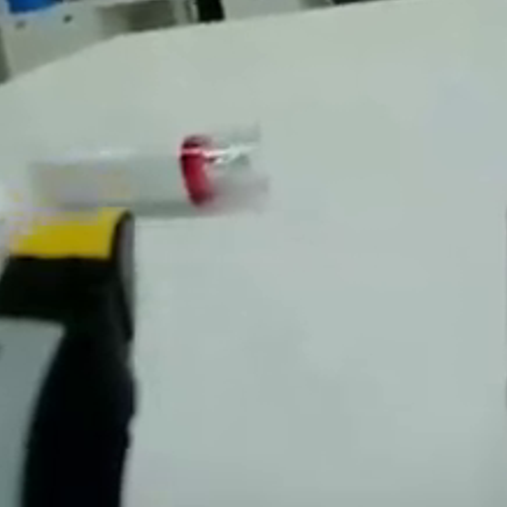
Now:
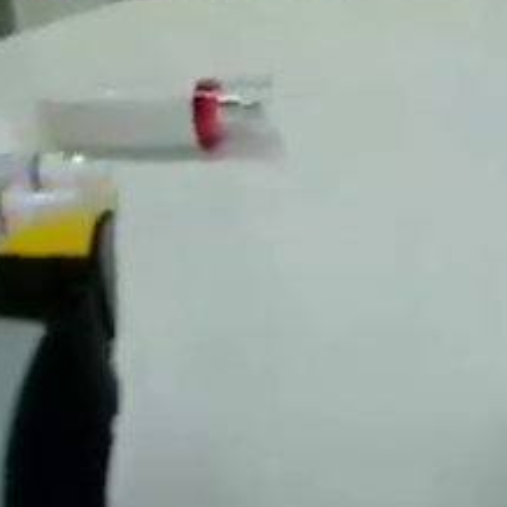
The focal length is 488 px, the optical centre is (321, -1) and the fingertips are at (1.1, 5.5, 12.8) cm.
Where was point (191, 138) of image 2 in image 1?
[183, 194]
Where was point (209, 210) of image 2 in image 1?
[204, 266]
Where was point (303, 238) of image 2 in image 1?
[295, 289]
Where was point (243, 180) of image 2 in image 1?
[235, 230]
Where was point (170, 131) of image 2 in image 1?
[162, 187]
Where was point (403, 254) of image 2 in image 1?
[391, 299]
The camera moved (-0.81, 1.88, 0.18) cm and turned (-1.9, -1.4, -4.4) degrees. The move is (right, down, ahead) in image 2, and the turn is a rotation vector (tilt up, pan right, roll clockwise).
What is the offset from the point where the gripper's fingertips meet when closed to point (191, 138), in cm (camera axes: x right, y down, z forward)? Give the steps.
Same point in image 1: (183, 194)
Lens distortion: too large to triangulate
Estimated depth ≈ 27.7 cm
Right of the camera ≈ -7.8 cm
Down from the camera ≈ 8.3 cm
From the fingertips = (right, down, depth) - fingertips = (-7.8, 8.3, 27.7) - (1.1, 5.5, 12.8) = (-8.9, 2.8, 14.9) cm
Is that point where the fingertips would close? no
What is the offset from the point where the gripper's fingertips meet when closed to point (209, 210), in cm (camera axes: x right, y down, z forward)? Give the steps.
Same point in image 1: (204, 266)
Lens distortion: too large to triangulate
Estimated depth ≈ 21.6 cm
Right of the camera ≈ -5.5 cm
Down from the camera ≈ 10.2 cm
From the fingertips = (right, down, depth) - fingertips = (-5.5, 10.2, 21.6) - (1.1, 5.5, 12.8) = (-6.6, 4.7, 8.8) cm
Is that point where the fingertips would close? no
